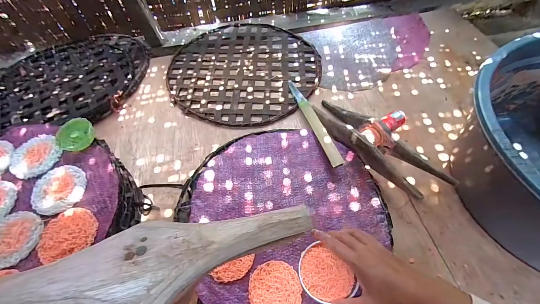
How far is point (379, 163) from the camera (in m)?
0.456
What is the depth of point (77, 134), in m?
0.437
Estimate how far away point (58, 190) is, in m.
0.402
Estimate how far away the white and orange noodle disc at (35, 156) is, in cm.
43.8
